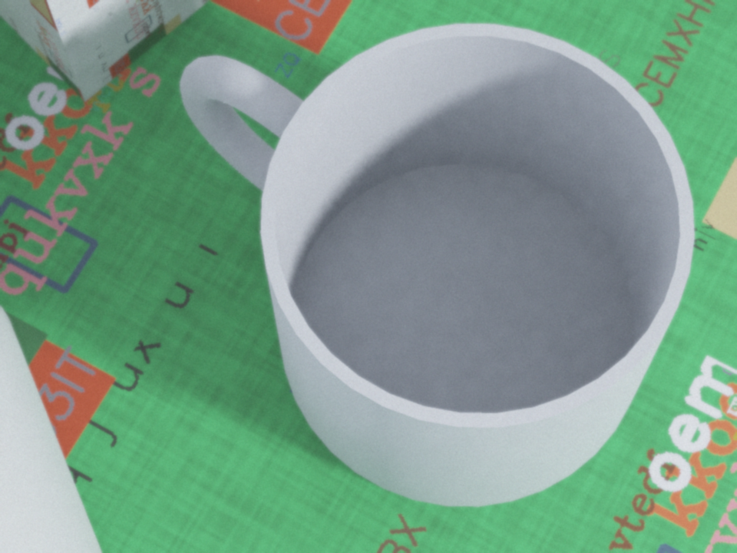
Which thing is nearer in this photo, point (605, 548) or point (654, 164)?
point (654, 164)

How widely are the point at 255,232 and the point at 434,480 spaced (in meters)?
0.087

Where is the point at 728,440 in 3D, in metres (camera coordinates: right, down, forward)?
(0.088, 0.040, 0.438)

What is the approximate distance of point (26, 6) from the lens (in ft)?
1.445

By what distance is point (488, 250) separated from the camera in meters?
0.450

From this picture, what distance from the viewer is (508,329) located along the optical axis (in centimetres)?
44.3

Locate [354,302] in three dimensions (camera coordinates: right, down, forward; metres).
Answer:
(-0.004, 0.006, 0.446)

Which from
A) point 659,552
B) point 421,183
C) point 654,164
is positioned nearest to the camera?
point 654,164

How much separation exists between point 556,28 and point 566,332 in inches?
3.40

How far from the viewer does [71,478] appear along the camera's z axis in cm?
43.0

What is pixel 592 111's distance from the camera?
40.4cm

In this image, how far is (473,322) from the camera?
0.444 m

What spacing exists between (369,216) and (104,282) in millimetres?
69

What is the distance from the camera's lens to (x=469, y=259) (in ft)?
1.474

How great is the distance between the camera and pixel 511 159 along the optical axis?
1.478 ft

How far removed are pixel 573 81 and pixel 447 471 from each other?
3.61 inches

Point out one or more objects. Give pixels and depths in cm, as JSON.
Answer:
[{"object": "mug", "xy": [461, 251], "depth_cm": 45.0}]
